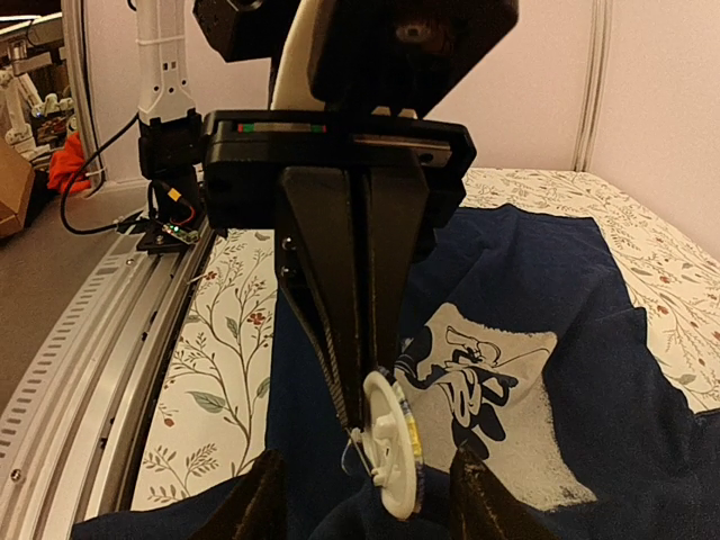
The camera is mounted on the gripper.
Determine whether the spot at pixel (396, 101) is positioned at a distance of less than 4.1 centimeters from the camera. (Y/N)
N
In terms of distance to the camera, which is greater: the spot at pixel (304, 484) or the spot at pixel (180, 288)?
the spot at pixel (180, 288)
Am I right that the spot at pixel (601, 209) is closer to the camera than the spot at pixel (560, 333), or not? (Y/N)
N
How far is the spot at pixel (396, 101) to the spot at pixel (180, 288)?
33.2 centimeters
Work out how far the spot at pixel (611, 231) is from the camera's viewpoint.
47.2 centimeters
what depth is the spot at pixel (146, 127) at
37.8 centimeters
